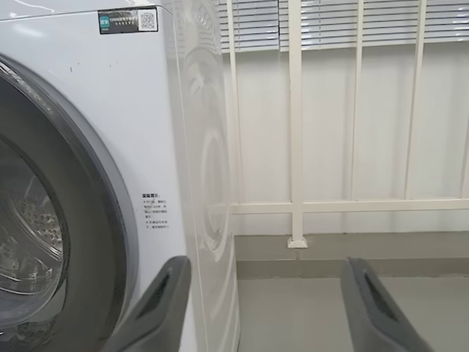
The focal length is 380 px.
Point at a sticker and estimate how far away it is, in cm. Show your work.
Pixel: (125, 21)
Endpoints: (98, 23), (157, 18)
Size in pixels = √((157 - 98)² + (23 - 18)²) = 59 px
Real size ≈ 6.8 cm
Distance = focal length × real size / size in pixels = 380 × 6.8 / 59 = 43.8 cm
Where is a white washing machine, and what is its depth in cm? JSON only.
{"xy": [8, 7], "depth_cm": 43.2}
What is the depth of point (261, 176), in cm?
135.7
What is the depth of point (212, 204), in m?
0.663
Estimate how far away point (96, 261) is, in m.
0.459
